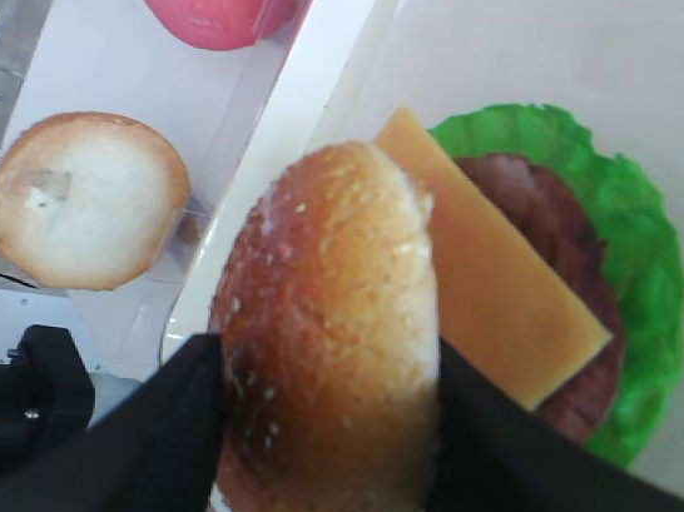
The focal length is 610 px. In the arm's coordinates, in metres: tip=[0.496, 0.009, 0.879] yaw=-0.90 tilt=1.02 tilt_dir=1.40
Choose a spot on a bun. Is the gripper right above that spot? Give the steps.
Bun: pixel (326, 314)
Where the gripper would land: (314, 374)
Offset right in the picture ≈ 0.020 m
Offset up in the picture ≈ 0.006 m
Picture right, in the arm's axes = (cos(yaw), sin(yaw)) = (cos(-0.90), sin(-0.90)) = (0.622, -0.783)
Picture up, in the arm's axes = (-sin(yaw), cos(yaw)) = (0.783, 0.622)
Move = offset right × picture right + offset up × picture up = 0.020 × (0.622, -0.783) + 0.006 × (0.783, 0.622) = (0.017, -0.012) m
New position = tip + move = (0.496, 0.009) + (0.017, -0.012) = (0.513, -0.003) m
Length of the move = √(0.017² + (-0.012)²) = 0.021 m
Lined up (within 0.02 m)? 0.021 ≥ 0.02, so no
